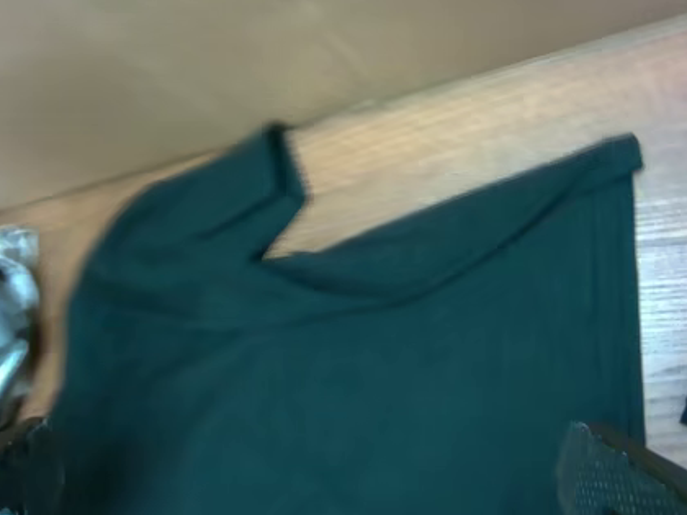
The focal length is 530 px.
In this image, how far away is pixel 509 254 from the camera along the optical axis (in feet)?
1.426

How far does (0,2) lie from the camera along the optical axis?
34.8 cm

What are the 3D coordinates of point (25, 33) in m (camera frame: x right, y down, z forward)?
(-0.239, -0.169, 0.380)

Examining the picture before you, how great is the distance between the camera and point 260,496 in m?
0.476

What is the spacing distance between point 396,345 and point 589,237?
0.567 ft

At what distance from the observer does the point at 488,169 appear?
456 millimetres

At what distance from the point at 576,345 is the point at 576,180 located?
0.420 feet

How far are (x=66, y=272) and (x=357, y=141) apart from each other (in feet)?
1.328

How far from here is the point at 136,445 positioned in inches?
21.39

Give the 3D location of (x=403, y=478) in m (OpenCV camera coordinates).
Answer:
(0.047, 0.177, 0.430)

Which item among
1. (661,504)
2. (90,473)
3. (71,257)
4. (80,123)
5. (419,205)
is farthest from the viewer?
(71,257)

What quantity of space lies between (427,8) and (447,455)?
343mm

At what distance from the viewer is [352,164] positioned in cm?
51.0

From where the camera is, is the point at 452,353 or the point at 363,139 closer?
the point at 452,353

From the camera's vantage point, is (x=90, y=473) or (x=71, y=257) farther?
(x=71, y=257)

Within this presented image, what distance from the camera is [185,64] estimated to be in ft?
1.433

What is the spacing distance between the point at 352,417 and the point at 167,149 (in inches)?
13.68

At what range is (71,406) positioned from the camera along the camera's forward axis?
0.593m

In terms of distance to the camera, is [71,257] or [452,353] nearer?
[452,353]

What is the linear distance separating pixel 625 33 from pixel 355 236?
27.3 cm

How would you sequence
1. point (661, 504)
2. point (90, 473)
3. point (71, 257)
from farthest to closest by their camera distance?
point (71, 257) → point (90, 473) → point (661, 504)

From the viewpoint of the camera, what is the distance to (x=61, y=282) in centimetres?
64.3

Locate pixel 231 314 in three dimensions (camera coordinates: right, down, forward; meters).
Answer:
(-0.113, 0.057, 0.527)
